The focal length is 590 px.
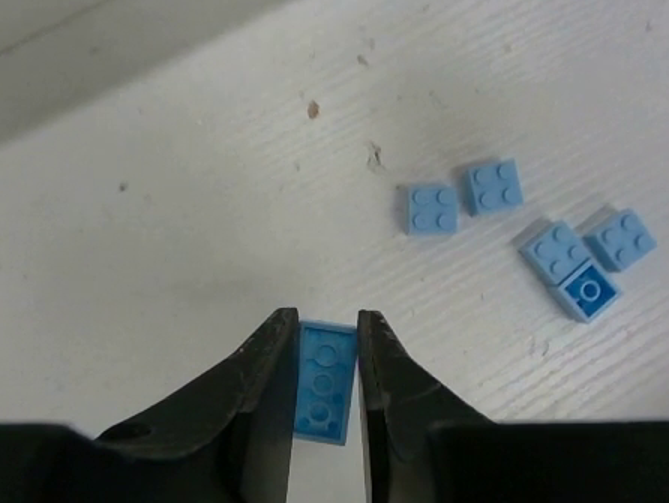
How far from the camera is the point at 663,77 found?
0.669ft

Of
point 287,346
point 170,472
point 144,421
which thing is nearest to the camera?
point 170,472

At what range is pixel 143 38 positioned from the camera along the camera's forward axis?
0.205m

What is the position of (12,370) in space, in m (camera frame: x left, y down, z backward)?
(0.108, 0.040, -0.200)

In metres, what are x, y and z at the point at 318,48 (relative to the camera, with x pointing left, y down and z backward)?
(0.005, -0.070, -0.205)

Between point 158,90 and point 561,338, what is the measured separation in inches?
6.43

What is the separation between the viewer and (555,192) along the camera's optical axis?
202mm

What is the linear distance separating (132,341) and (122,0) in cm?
11.7

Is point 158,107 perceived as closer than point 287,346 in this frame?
No

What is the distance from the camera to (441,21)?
0.673ft

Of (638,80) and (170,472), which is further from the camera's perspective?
(638,80)

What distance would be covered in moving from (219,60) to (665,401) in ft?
0.641

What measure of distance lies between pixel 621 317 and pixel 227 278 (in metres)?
0.138

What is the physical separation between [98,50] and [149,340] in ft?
0.331

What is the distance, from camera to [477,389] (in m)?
0.199

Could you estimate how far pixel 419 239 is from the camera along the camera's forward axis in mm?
202

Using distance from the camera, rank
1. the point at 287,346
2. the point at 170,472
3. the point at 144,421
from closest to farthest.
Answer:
the point at 170,472 < the point at 144,421 < the point at 287,346

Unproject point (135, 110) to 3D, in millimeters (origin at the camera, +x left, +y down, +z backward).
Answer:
(68, -48, -204)

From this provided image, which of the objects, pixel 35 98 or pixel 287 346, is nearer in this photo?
pixel 287 346

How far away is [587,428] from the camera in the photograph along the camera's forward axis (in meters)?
0.033

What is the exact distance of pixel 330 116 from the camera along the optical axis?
0.204 m

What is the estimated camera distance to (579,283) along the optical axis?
19.0cm

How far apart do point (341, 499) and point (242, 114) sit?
5.33 inches
